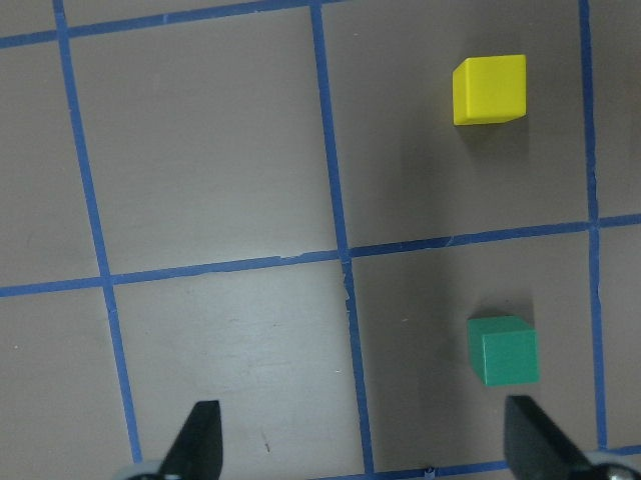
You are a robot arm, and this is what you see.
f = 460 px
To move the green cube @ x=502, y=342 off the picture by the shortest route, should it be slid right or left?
right

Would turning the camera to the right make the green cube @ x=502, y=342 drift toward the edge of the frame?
no

